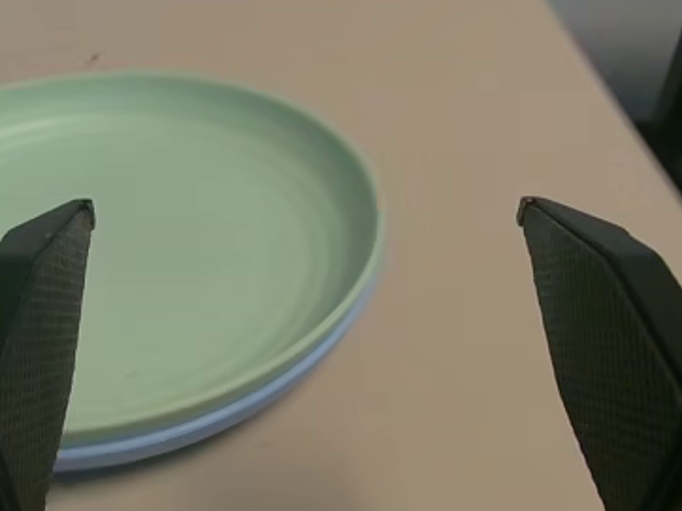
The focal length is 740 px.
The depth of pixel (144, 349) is 10.0 inches.
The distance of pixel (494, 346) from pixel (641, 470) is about 7.2 inches.
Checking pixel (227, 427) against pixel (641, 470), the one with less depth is pixel (641, 470).
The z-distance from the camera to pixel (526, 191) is 13.7 inches.
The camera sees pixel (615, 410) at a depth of 4.0 inches.
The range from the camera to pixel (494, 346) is 10.9 inches.
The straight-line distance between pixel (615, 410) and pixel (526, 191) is 10.0 inches.
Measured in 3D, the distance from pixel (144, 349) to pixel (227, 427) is 1.8 inches.
